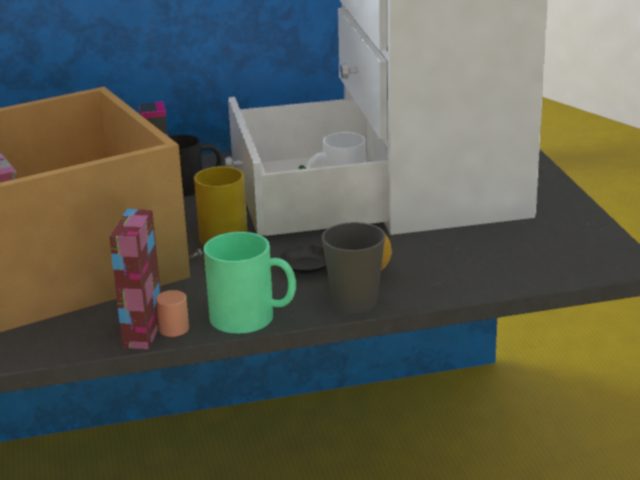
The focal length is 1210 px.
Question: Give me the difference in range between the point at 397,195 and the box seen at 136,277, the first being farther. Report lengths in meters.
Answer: 0.31

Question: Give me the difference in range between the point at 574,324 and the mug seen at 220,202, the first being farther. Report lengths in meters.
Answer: 0.96

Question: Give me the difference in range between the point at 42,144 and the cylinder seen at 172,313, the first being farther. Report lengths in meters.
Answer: 0.28

